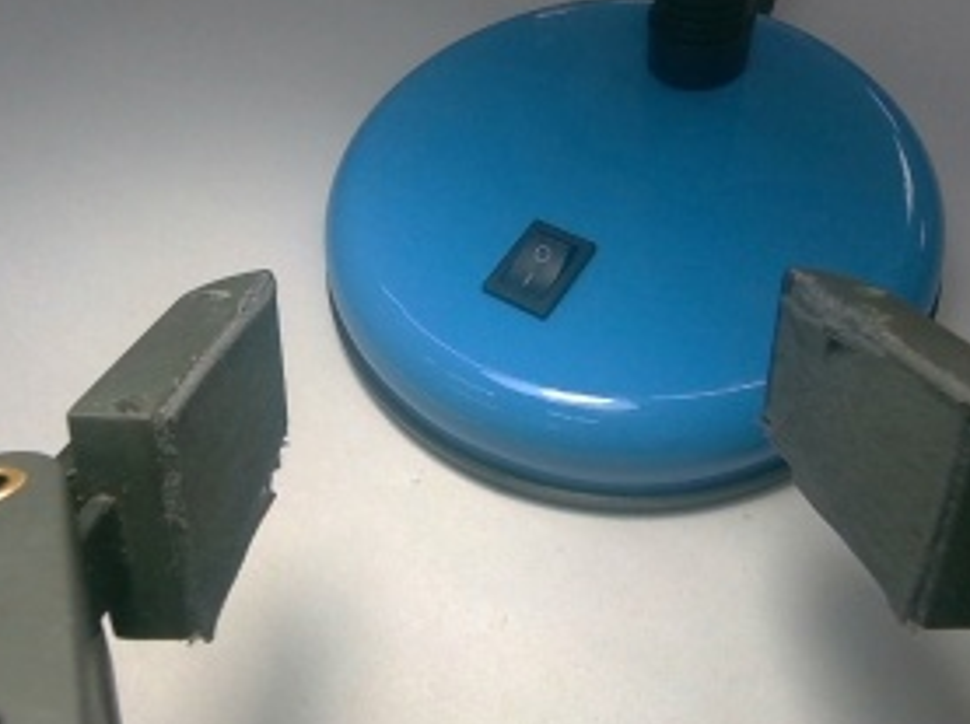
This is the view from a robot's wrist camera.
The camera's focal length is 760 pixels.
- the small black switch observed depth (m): 0.15
